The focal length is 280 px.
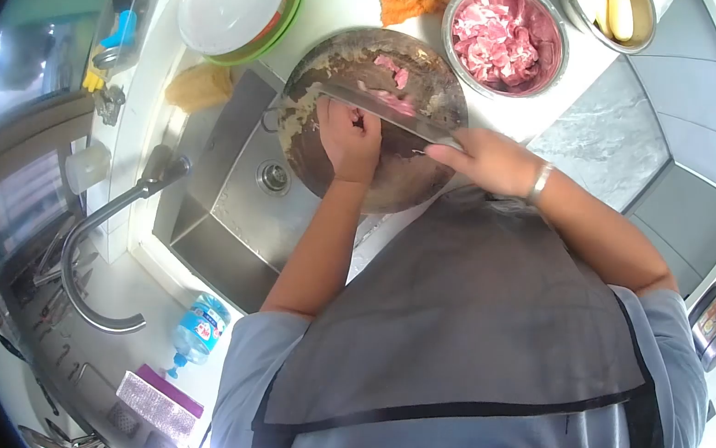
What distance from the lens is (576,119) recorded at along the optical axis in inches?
38.84

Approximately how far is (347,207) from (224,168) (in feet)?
1.832

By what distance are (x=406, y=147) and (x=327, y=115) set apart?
130mm

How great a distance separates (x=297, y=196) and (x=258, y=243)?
23.1 cm

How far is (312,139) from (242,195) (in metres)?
0.487

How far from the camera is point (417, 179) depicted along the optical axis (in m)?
0.413

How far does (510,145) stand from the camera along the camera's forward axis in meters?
0.262

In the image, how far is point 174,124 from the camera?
50.6 centimetres

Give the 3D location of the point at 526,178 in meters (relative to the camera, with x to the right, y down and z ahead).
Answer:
(0.171, -0.046, 0.251)

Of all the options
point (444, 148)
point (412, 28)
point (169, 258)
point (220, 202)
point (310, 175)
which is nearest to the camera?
point (444, 148)

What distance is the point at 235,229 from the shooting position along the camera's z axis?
0.885 m

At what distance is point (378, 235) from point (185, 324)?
61.3 cm

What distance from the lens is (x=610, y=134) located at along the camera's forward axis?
95.5 centimetres

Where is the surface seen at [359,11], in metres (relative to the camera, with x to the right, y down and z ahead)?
(-0.008, -0.327, 0.349)

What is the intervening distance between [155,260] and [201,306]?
0.235m

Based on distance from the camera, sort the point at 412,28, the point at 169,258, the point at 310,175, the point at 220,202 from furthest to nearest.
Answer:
the point at 220,202
the point at 169,258
the point at 310,175
the point at 412,28

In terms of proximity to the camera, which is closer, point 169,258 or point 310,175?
point 310,175

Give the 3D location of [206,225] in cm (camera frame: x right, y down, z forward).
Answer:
(-52.0, 1.1, 86.8)

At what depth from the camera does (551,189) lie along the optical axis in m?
0.239

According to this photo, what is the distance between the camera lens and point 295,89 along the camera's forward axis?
1.285 feet

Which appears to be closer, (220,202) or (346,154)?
(346,154)

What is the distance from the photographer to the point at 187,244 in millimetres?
881

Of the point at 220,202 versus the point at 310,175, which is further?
the point at 220,202
